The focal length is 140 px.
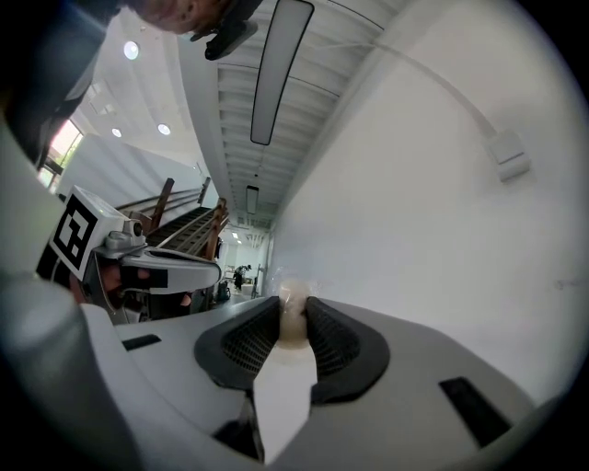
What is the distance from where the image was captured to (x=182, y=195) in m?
3.084

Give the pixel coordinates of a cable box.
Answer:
(511, 157)

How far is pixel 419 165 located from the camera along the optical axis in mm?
314

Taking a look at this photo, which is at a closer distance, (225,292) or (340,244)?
(340,244)

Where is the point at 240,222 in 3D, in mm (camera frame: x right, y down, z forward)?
(-1660, -328, 3986)

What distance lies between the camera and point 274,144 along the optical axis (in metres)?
1.537

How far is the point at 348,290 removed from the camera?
1.833 ft

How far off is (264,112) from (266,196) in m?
2.087

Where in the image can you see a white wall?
(433,212)

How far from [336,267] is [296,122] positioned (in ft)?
4.711

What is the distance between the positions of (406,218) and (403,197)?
0.071 m

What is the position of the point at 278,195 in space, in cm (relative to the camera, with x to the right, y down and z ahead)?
(-36.7, -78.1, 280.8)

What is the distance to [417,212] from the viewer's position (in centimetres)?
32.2

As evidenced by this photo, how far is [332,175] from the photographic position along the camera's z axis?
866 millimetres

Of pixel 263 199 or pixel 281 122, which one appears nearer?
pixel 281 122

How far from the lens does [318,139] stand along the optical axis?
123.5 centimetres

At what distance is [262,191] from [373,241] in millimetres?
2587

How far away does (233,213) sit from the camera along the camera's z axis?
3.700 meters

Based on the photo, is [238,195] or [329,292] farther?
[238,195]
